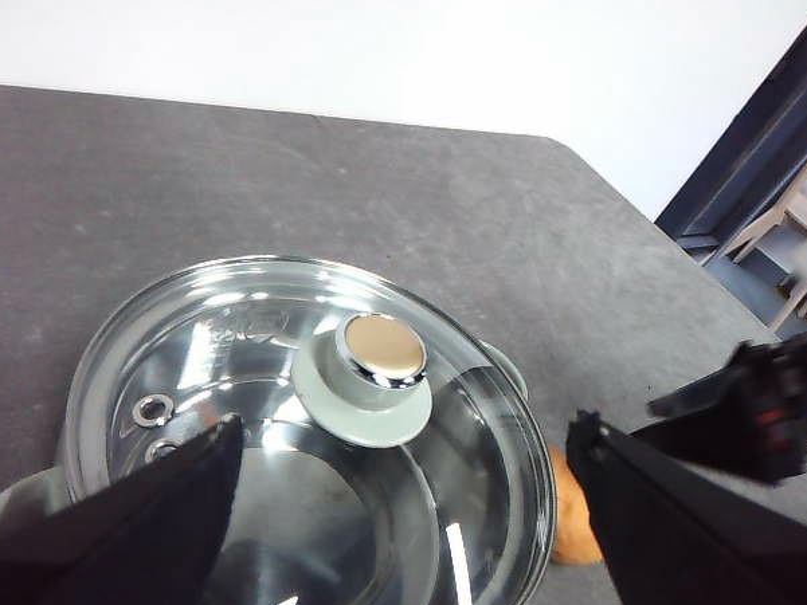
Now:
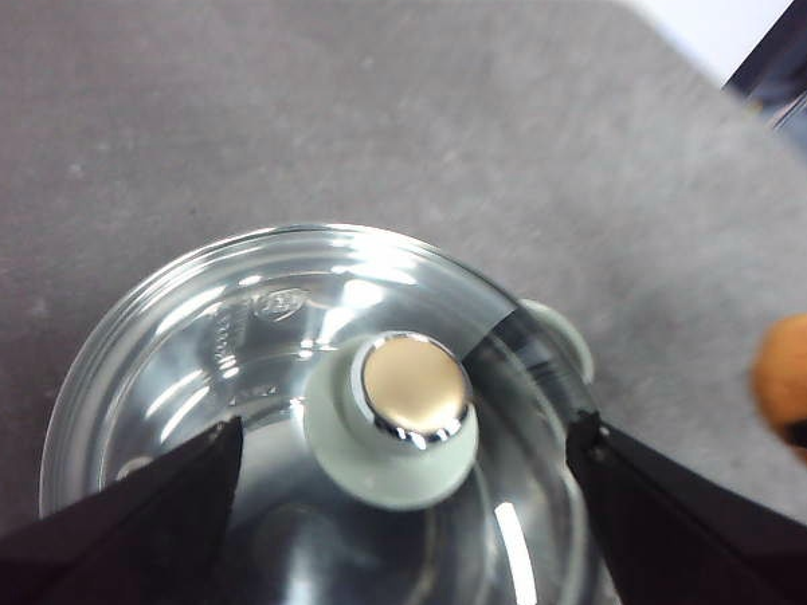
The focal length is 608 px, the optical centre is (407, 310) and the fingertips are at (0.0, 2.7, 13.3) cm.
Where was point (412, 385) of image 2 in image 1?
[384, 347]
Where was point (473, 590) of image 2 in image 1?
[421, 589]
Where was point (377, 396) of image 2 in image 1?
[357, 351]
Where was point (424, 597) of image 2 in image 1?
[377, 597]
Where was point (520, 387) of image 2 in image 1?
[459, 400]
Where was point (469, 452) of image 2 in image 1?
[424, 410]
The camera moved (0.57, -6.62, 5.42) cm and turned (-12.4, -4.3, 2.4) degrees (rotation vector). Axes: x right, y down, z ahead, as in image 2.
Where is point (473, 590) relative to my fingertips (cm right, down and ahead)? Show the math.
In image 1: (421, 589)
Lens distortion: small
With the camera's turn undone = (421, 589) rotated by (12.4, 4.3, -2.4) degrees = (473, 441)
Parallax in y = 441 - 590 = -149 px
Pixels from centre = 441 - 310 = 131 px
Depth = (focal length * move down - pixels from centre * move ahead) / parallax = (608 * (-6.62) - 131 * 5.42) / (-149) = (-4024.96 - 710.02) / (-149) = -4734.98 / (-149) = 31.8 cm
Right of the camera = (x - centre x) * depth / focal length = (473 - 407) * 31.8 / 608 = 3.5 cm
Down from the camera = (y - centre y) * depth / focal length = (590 - 310) * 31.8 / 608 = 14.6 cm
Offset = (right, down, depth) - fingertips = (3.5, 14.6, 31.8) - (0.0, 2.7, 13.3) = (3.5, 11.9, 18.5) cm
Would the fingertips close on that exact spot? no
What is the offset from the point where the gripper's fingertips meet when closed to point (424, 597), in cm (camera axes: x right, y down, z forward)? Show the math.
In image 1: (377, 597)
Lens distortion: small
With the camera's turn undone = (377, 597) rotated by (12.4, 4.3, -2.4) degrees = (432, 449)
Parallax in y = 449 - 597 = -148 px
Pixels from centre = 449 - 310 = 139 px
Depth = (focal length * move down - pixels from centre * move ahead) / parallax = (608 * (-6.62) - 139 * 5.42) / (-148) = (-4024.96 - 753.38) / (-148) = -4778.34 / (-148) = 32.3 cm
Right of the camera = (x - centre x) * depth / focal length = (424 - 407) * 32.3 / 608 = 0.9 cm
Down from the camera = (y - centre y) * depth / focal length = (597 - 310) * 32.3 / 608 = 15.2 cm
Offset = (right, down, depth) - fingertips = (0.9, 15.2, 32.3) - (0.0, 2.7, 13.3) = (0.9, 12.5, 19.0) cm
Would the fingertips close on that exact spot? no
